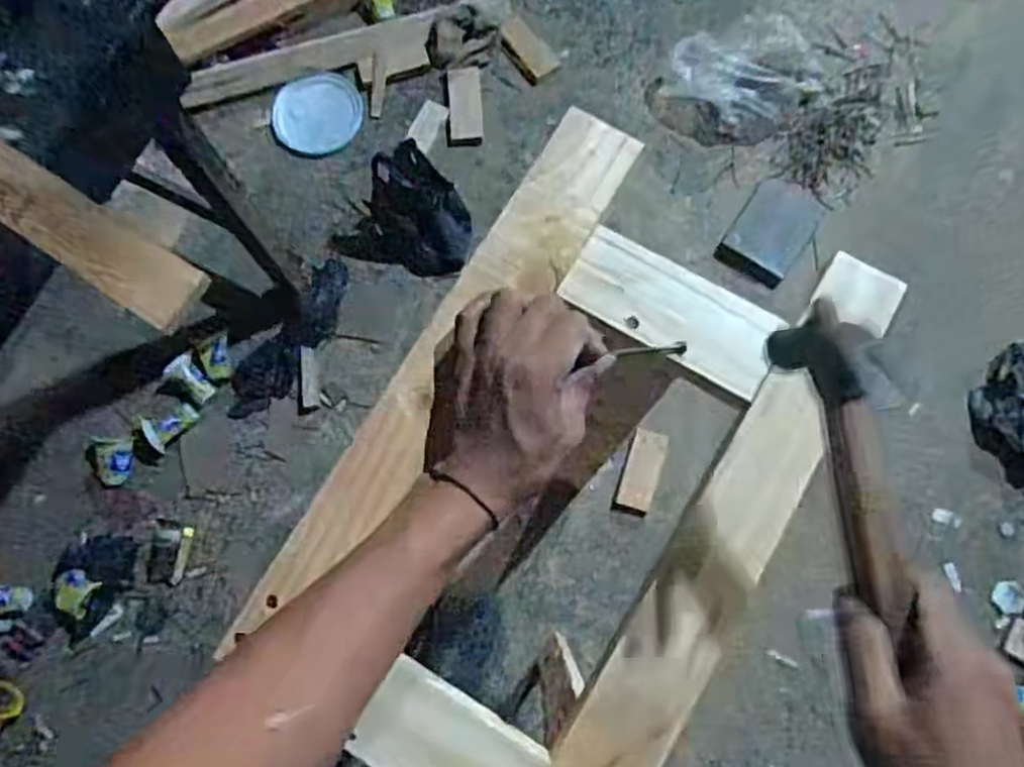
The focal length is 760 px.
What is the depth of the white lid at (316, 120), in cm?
154.2
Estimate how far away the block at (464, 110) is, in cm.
155.0
